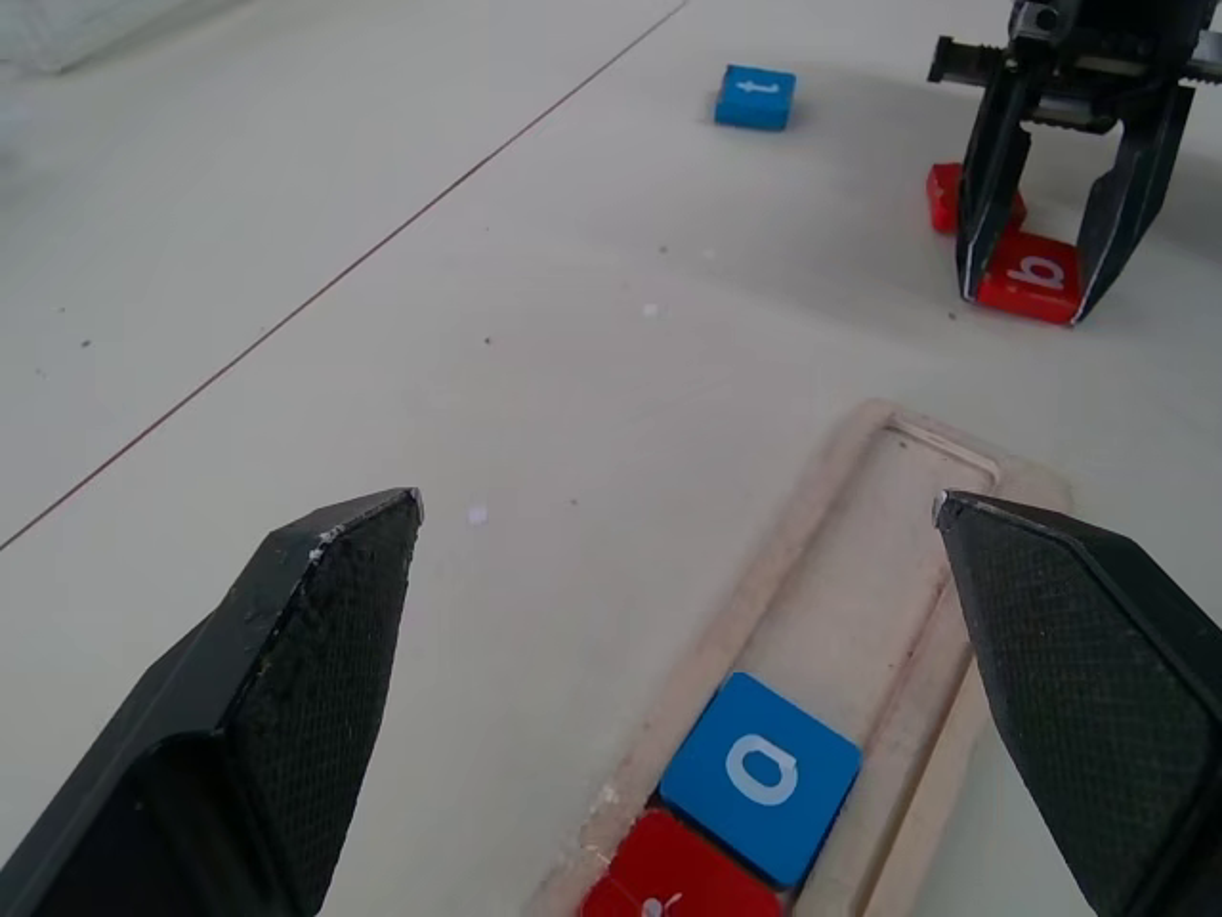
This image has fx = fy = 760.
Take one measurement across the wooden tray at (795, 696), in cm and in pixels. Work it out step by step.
Actual size ~ 5.9 cm
Endpoints: (701, 638), (958, 796)
Size in pixels = sqrt((958 - 701)**2 + (796 - 638)**2) = 302 px
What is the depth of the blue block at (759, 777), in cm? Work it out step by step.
Actual size ~ 3.1 cm
Endpoints: (692, 733), (832, 825)
Size in pixels = sqrt((832 - 692)**2 + (825 - 733)**2) = 168 px
Depth = focal length * actual size / size in pixels = 760 * 3.1 / 168 = 14.0 cm
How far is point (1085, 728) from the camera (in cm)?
7.1
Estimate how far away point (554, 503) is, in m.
0.190
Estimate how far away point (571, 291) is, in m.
0.238
